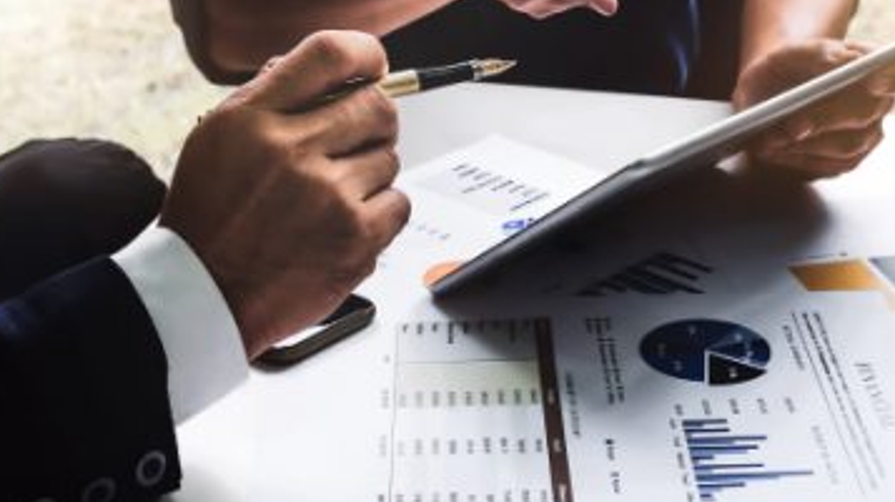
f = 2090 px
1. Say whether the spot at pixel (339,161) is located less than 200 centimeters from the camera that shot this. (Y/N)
Y.
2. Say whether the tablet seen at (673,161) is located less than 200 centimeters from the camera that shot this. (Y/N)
Y.
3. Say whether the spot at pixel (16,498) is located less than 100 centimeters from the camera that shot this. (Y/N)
Y.
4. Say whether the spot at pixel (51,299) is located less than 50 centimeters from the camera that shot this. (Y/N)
N.
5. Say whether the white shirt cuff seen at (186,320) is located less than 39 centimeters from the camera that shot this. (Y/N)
N.
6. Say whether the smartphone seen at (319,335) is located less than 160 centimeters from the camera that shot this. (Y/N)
Y.
